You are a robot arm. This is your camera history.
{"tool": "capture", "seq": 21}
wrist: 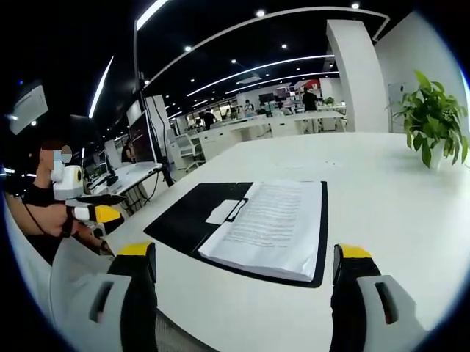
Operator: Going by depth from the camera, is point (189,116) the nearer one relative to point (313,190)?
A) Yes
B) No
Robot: B)
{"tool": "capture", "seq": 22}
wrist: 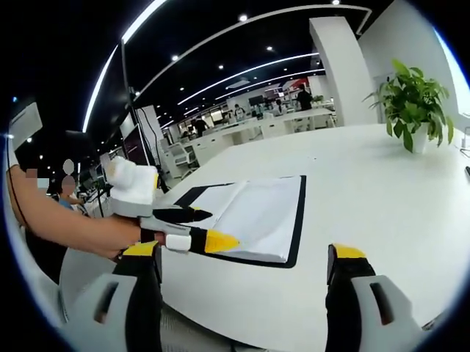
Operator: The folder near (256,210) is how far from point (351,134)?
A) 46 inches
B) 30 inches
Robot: B)
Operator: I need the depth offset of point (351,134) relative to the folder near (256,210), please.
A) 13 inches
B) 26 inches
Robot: A)
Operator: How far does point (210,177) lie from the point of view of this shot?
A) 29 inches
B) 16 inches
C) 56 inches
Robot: A)
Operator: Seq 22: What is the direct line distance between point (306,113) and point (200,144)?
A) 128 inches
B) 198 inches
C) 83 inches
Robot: C)
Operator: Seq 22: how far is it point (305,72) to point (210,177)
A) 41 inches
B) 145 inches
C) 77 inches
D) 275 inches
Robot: D)
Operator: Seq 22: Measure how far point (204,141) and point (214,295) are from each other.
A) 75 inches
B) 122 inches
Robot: B)
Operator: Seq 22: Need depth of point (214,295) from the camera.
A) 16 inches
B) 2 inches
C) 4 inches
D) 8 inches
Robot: D)
